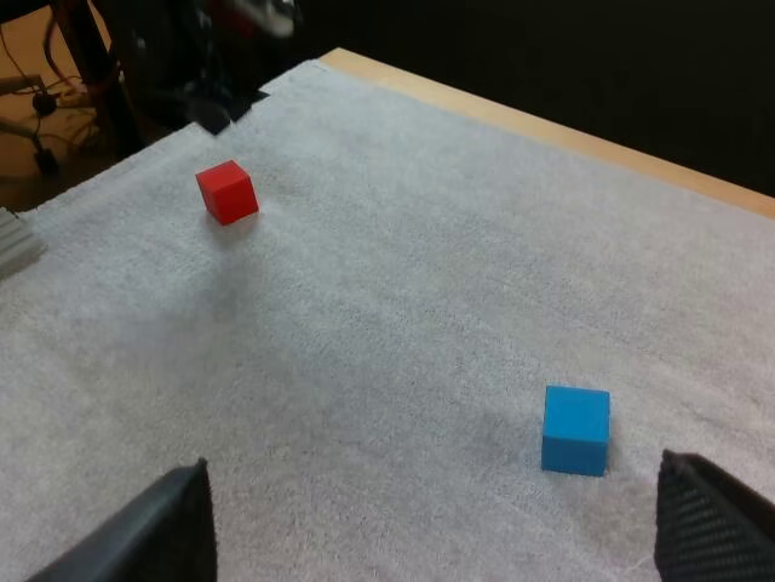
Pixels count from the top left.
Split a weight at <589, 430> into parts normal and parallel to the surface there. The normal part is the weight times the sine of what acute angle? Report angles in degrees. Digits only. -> 89
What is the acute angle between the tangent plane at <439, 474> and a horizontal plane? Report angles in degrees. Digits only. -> 0
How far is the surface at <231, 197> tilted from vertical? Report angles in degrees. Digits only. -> 7
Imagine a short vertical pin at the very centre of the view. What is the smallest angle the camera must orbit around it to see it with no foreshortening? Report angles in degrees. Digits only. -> 43
